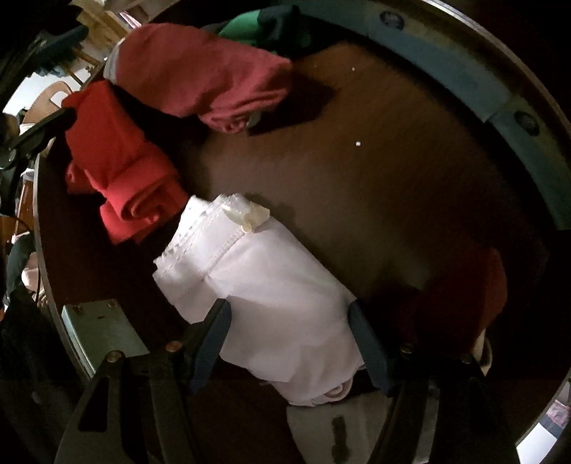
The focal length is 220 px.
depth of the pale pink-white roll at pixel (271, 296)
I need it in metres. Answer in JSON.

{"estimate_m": 0.119}

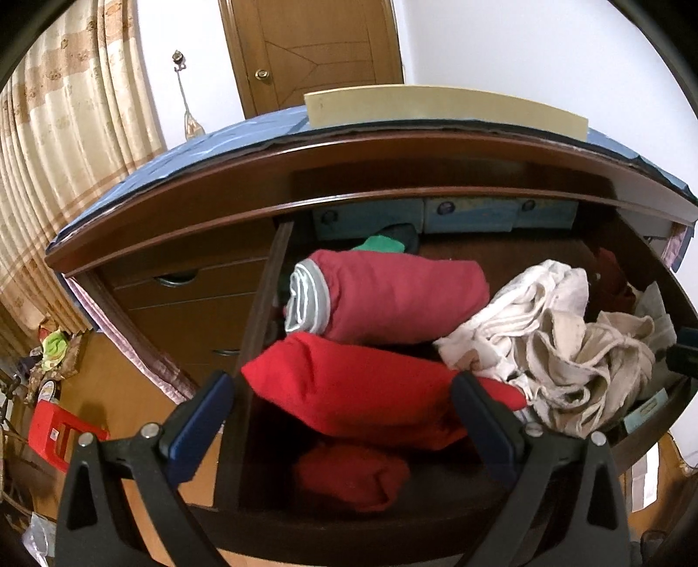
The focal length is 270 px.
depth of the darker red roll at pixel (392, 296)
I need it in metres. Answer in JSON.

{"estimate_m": 0.165}

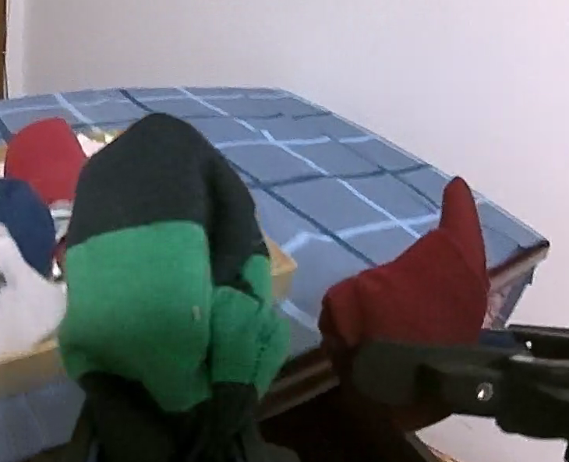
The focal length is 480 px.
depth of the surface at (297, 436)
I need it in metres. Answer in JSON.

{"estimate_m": 0.408}

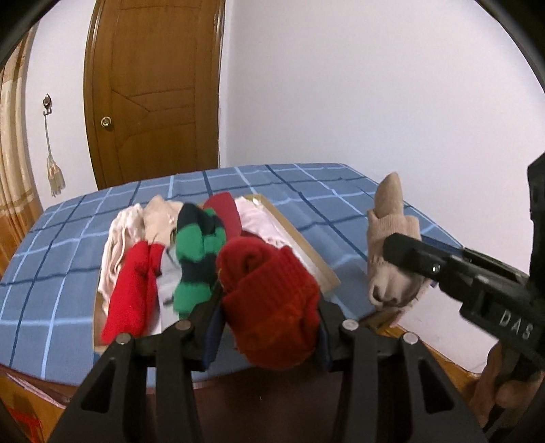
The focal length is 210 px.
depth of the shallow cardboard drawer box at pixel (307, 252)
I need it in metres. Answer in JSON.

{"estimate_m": 0.311}

